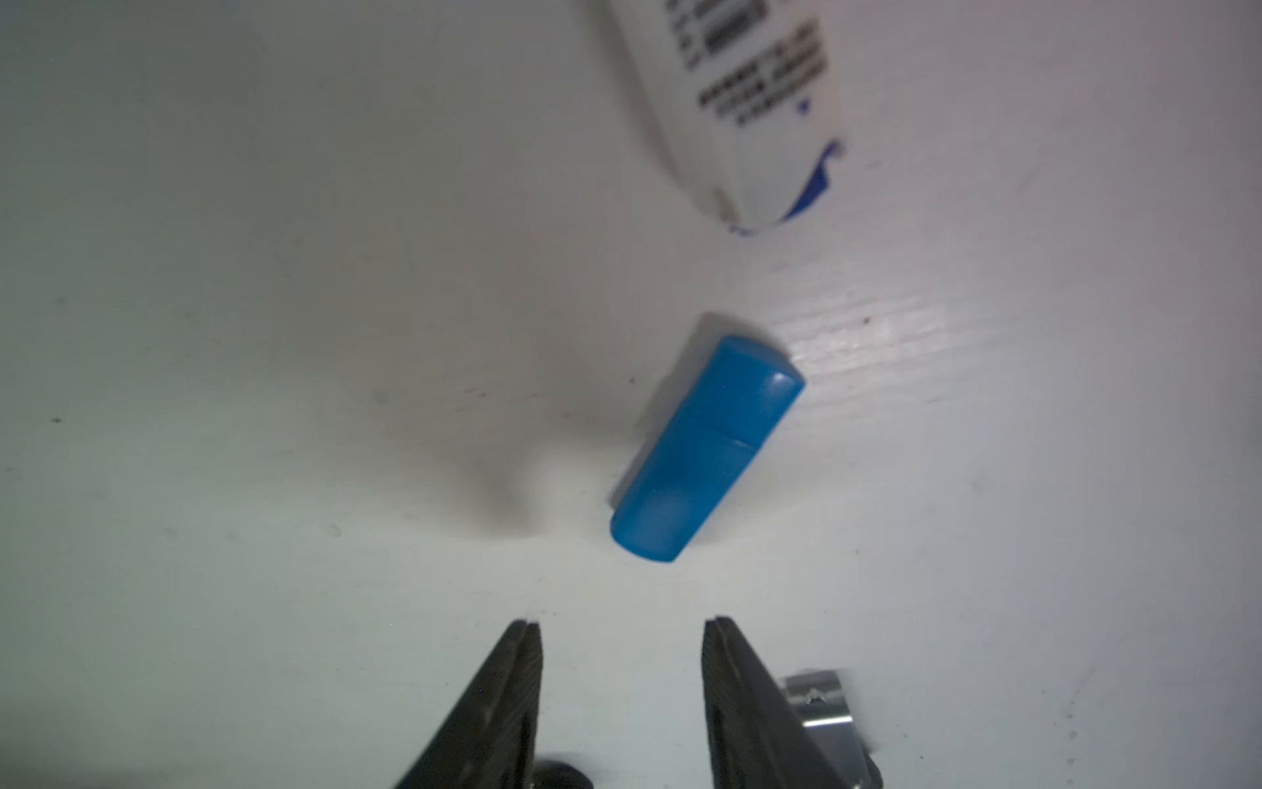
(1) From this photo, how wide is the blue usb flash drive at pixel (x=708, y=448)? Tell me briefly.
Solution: I'd put it at 0.018 m.
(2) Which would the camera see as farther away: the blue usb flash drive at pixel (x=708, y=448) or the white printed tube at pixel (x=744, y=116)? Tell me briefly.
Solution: Looks like the blue usb flash drive.
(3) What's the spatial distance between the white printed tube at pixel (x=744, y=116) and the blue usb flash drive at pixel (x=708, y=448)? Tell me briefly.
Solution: approx 0.055 m
